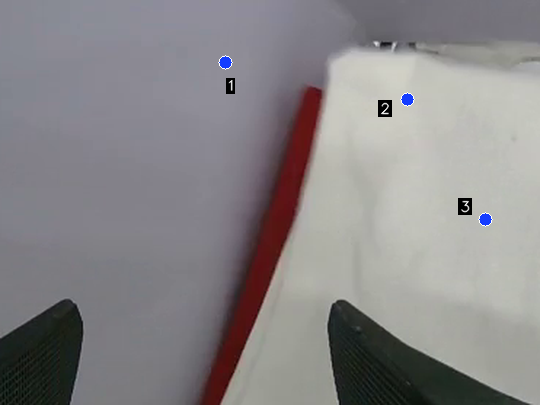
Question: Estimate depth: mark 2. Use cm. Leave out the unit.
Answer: 26.1

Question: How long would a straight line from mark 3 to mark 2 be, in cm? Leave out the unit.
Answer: 6.4

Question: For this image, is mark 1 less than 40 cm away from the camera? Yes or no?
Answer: yes

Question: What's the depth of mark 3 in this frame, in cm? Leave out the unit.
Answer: 23.3

